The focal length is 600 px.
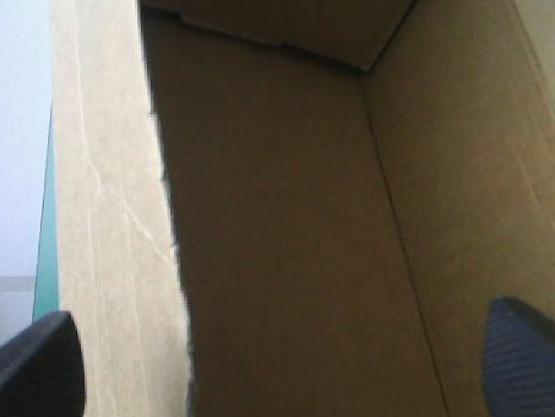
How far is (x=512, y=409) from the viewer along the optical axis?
10.8 centimetres

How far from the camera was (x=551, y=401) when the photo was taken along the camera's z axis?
95 millimetres

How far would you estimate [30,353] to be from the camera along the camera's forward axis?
0.322ft

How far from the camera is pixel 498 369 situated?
0.373ft

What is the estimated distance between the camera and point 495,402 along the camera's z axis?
0.379 ft
